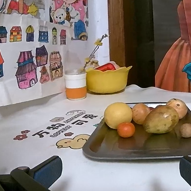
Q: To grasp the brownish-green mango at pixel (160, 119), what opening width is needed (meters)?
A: 0.07 m
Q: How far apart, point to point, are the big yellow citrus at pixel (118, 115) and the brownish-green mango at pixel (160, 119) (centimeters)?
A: 8 cm
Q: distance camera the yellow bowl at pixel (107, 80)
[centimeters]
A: 68 cm
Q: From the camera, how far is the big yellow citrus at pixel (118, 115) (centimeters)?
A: 36 cm
